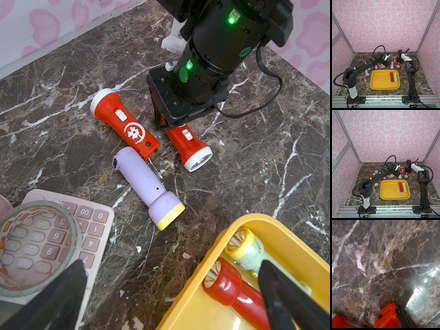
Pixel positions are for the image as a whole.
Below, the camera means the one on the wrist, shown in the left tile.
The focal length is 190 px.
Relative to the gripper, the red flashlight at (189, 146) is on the right.
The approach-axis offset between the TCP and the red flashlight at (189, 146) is 196 mm.
